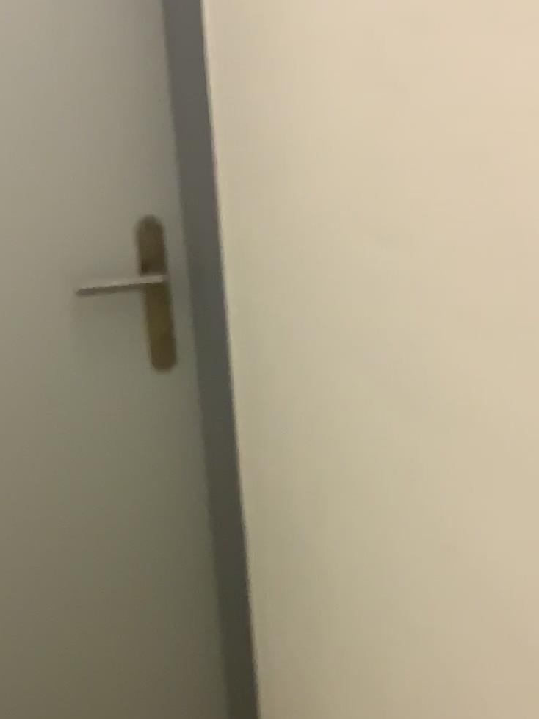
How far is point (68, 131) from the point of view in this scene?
166 centimetres

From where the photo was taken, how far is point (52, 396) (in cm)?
176

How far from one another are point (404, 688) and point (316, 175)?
1.69ft

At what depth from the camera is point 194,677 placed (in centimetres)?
197

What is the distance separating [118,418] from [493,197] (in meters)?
1.06

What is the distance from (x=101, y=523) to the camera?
6.06 feet

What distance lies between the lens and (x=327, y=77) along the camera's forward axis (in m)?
1.13

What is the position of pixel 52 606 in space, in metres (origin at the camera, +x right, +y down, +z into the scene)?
(-0.35, 0.39, 1.86)

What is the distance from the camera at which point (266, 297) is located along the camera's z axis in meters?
1.44

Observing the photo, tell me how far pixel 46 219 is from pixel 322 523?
2.09ft

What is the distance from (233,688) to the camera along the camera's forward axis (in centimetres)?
197

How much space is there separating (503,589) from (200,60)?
3.08 ft

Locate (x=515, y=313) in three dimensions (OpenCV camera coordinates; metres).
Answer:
(0.17, -0.03, 0.82)

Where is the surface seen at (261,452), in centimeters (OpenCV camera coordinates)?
(-1, 12, 156)

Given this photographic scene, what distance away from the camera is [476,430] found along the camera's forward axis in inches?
35.7

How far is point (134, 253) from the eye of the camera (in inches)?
67.9
